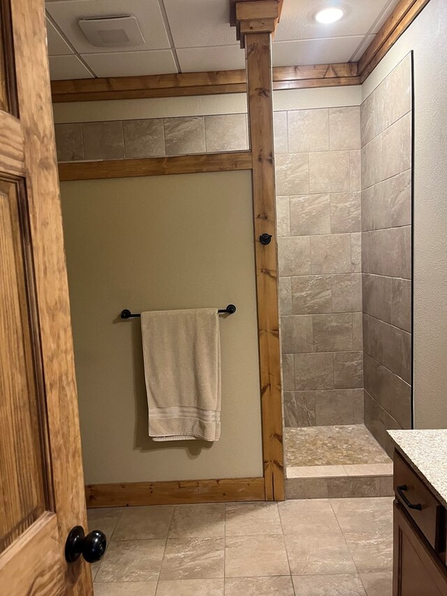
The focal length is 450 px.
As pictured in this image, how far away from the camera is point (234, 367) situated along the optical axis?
2.38m

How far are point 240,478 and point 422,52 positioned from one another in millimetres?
2328

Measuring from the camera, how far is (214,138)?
10.2ft

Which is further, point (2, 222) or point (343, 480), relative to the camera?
point (343, 480)

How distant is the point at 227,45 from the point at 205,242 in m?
1.22

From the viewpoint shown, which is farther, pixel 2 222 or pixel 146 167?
pixel 146 167

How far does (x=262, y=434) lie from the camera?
2.43 metres

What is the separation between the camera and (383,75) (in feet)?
8.55

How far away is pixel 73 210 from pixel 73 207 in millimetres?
18

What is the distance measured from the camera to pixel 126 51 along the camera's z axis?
8.65 feet

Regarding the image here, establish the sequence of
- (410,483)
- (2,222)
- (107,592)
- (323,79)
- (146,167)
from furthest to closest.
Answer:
(323,79)
(146,167)
(107,592)
(410,483)
(2,222)

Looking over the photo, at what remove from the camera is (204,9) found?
87.6 inches

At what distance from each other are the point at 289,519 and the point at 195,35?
2.62 m

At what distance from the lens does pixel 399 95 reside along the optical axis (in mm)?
2389

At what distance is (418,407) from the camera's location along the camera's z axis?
2.32 metres

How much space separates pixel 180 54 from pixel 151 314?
161 cm

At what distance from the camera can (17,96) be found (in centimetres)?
66

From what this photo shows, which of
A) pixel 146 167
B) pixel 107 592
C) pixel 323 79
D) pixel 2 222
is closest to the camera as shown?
pixel 2 222

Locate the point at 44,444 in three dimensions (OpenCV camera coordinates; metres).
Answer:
(-0.29, 0.23, 0.72)

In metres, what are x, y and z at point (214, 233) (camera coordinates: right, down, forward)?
(-0.04, -0.33, 2.31)

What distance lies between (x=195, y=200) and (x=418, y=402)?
61.0 inches

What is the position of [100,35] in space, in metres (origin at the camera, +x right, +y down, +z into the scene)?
(-0.66, -1.41, 2.42)
